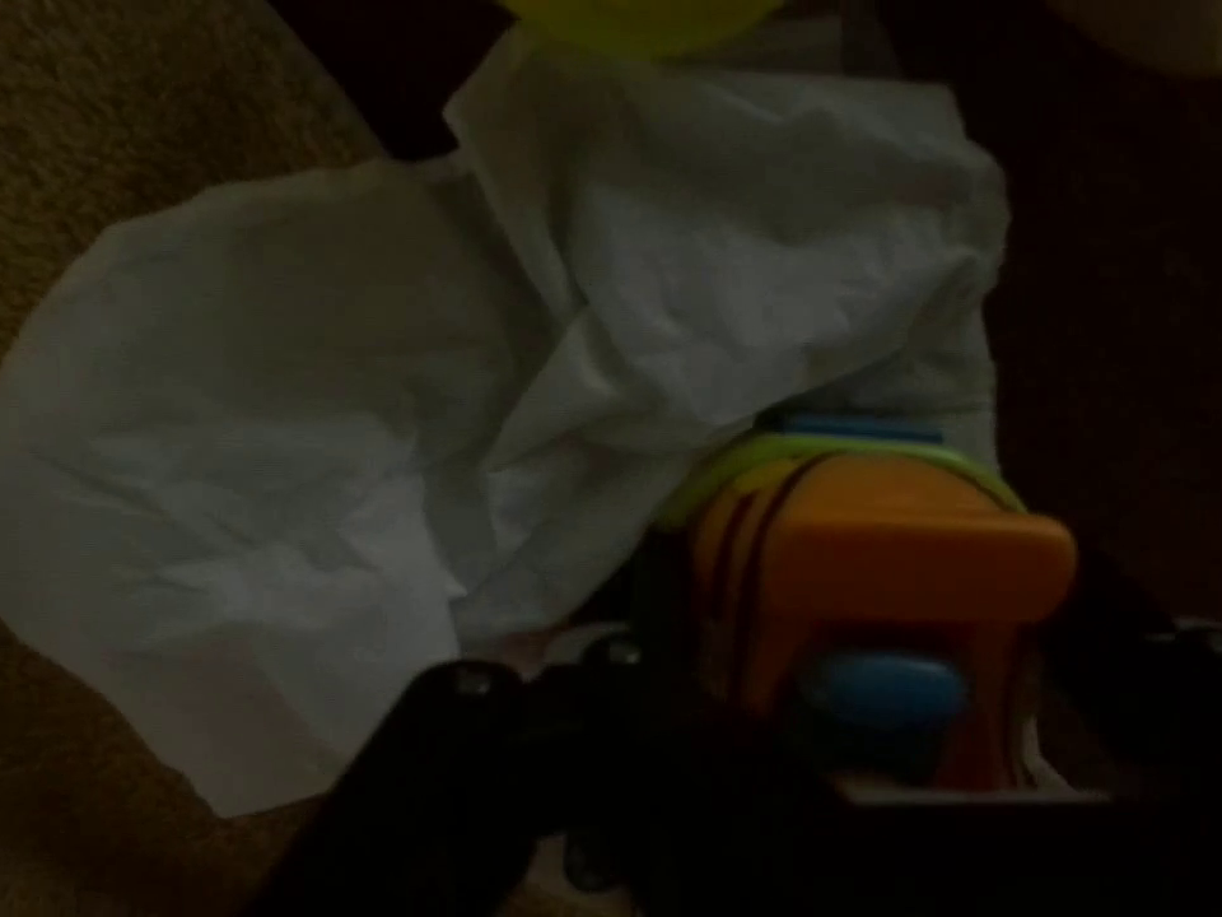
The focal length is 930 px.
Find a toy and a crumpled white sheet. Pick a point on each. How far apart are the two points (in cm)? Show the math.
Toy: pixel (908, 567), depth ≈ 13.3 cm
Crumpled white sheet: pixel (297, 419), depth ≈ 14.5 cm
Offset across the image ≈ 9.5 cm
Depth offset = 14.5 - 13.3 = 1.2 cm
Straight-line distance = √(offset across the image² + depth offset²) = √(9.5² + 1.2²) = 9.6 cm
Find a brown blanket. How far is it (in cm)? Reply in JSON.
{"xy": [31, 152], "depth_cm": 15.0}
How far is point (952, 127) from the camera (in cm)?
14.8
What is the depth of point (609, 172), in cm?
14.4
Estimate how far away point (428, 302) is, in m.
0.15
